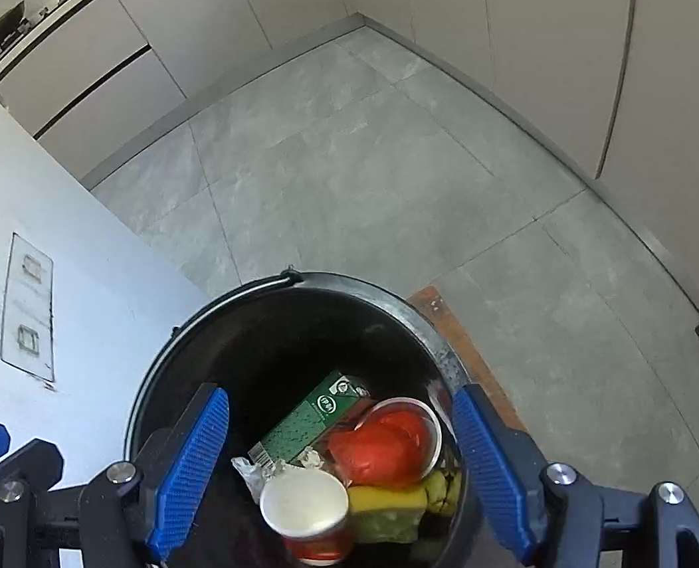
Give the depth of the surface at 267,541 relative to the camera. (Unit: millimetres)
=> approx. 299 mm
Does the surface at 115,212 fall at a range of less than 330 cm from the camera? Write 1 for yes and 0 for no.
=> 1
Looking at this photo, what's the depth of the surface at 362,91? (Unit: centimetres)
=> approx. 138.8 cm
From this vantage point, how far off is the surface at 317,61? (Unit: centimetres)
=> approx. 156.8 cm
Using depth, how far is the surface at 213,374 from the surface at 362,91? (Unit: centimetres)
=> approx. 134.8 cm
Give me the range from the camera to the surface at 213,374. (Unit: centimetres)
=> approx. 30.0 cm
